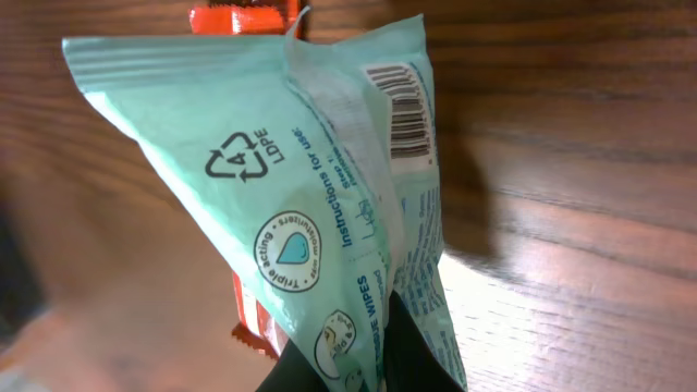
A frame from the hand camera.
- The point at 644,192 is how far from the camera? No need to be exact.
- 4 inches from the camera.
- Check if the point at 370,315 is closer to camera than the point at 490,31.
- yes
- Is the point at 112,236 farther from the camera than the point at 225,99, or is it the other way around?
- My answer is the point at 112,236.
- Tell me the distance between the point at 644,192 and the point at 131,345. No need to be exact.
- Estimated: 16 inches.
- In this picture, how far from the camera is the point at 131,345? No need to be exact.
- The depth is 13 inches.
